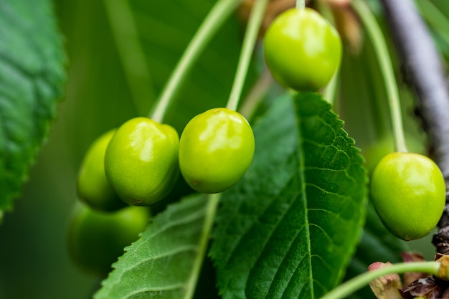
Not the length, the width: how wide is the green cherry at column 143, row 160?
1.3 centimetres
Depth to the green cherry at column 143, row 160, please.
15.8 centimetres
